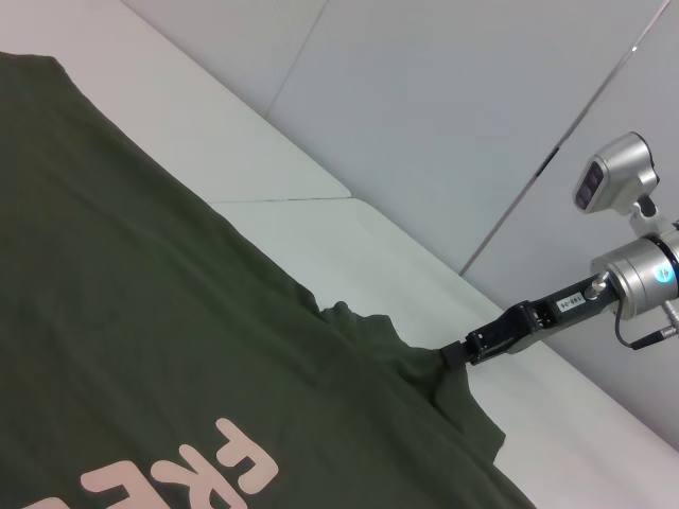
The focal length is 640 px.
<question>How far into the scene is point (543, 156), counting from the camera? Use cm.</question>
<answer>80.2 centimetres</answer>
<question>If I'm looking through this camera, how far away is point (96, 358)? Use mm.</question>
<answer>368 millimetres</answer>
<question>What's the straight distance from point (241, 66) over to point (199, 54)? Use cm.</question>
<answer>8.1 centimetres</answer>
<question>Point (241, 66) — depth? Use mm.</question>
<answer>991 millimetres</answer>
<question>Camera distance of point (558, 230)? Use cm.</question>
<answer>80.4 centimetres</answer>
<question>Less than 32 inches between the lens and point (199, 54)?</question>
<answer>No</answer>
